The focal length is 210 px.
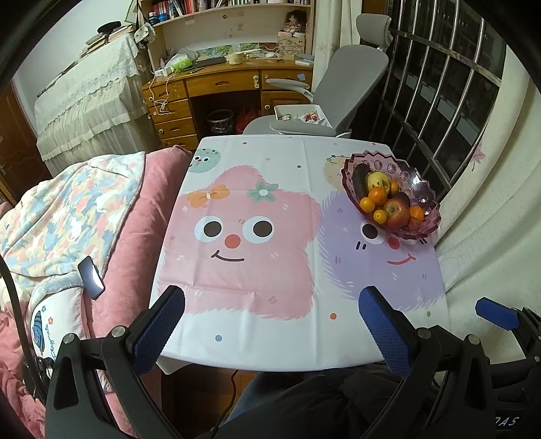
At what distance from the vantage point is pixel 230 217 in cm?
46.9

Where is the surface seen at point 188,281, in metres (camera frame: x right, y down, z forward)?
(-0.164, 0.106, 0.390)

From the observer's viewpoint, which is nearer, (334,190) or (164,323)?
(164,323)

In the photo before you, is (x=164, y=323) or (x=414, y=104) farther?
(x=414, y=104)

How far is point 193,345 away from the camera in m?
0.322

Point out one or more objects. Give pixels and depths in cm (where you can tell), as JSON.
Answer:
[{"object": "grey office chair", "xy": [345, 77], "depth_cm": 66.9}, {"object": "cartoon tablecloth", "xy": [257, 236], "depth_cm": 44.1}, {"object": "pink glass bowl", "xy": [424, 188]}, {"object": "phone", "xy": [90, 278]}, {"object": "yellow fruit", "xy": [376, 179], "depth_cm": 44.1}, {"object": "dark long fruit", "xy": [359, 177], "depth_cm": 44.7}]

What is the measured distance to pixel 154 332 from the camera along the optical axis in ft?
0.252

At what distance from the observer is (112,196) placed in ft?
2.245

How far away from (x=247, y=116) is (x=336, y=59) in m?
0.922

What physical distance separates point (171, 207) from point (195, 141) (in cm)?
92.4

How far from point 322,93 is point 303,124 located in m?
0.429

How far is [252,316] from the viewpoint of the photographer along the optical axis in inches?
13.96

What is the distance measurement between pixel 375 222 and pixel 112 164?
1112 mm

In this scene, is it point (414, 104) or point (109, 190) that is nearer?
point (414, 104)

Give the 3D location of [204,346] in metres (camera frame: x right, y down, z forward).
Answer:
(-0.119, 0.214, 0.323)

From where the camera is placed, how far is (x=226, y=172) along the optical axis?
54.9cm

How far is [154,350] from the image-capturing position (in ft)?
0.242

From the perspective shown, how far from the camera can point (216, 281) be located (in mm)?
391
